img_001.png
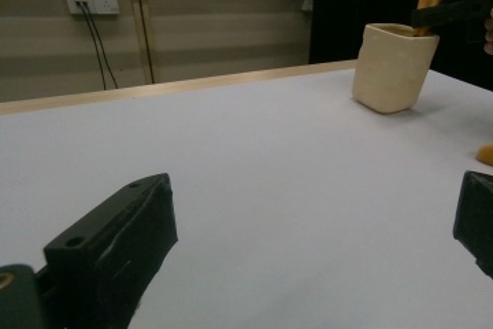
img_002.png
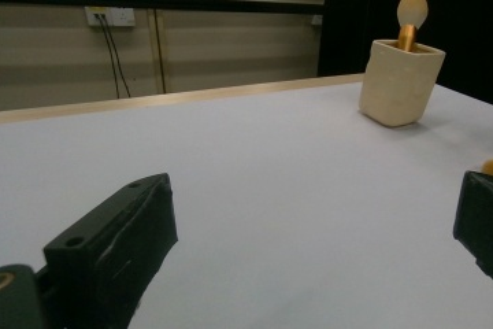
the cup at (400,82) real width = 97 millimetres.
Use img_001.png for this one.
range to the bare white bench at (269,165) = 304 millimetres.
